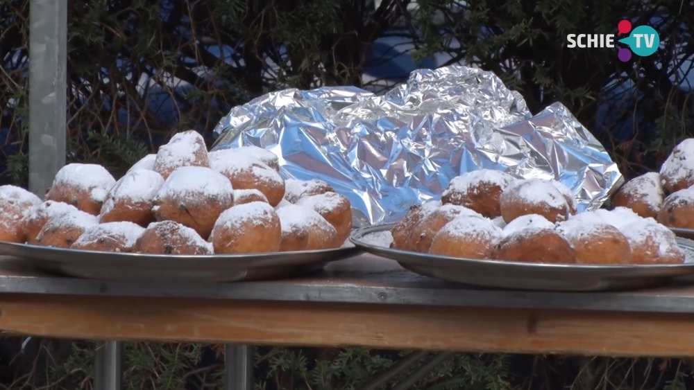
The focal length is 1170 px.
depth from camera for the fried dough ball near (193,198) 964 millimetres
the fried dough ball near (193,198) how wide 68 millimetres
